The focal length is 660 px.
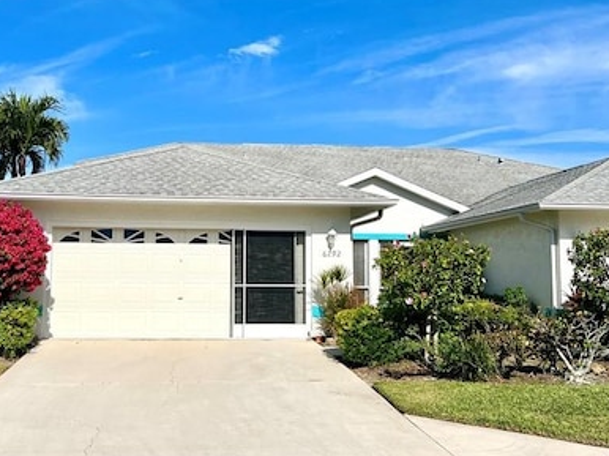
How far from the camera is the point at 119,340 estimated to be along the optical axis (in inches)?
542

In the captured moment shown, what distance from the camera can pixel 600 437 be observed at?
7.17 meters

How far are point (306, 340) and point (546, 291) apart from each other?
5.17 metres

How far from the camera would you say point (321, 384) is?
10.0 metres

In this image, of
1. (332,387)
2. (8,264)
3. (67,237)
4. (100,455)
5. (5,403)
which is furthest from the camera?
(67,237)

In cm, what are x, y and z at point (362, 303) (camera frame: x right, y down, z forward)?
(123, 165, 1449)

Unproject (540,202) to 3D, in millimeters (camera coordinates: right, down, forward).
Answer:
(4739, -514, 13764)

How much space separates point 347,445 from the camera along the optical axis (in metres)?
6.95

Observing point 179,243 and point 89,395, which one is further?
point 179,243

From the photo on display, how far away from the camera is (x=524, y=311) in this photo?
1288 centimetres

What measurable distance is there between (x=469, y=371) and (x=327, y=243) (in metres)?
5.34

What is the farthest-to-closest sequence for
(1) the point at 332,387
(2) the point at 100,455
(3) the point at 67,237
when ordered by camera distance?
1. (3) the point at 67,237
2. (1) the point at 332,387
3. (2) the point at 100,455

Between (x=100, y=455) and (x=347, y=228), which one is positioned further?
(x=347, y=228)

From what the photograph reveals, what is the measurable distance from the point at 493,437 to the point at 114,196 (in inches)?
360

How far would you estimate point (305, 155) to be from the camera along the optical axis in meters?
25.3

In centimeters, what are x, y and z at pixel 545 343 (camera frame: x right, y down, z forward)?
(371, 179, 1060)

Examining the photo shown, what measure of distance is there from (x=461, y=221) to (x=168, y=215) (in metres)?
8.55

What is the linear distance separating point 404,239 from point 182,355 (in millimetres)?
9823

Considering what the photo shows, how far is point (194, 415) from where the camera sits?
26.2 feet

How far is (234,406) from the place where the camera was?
854 centimetres

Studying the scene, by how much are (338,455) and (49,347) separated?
804 cm

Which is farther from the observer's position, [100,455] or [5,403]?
[5,403]

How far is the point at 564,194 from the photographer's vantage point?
1405 cm
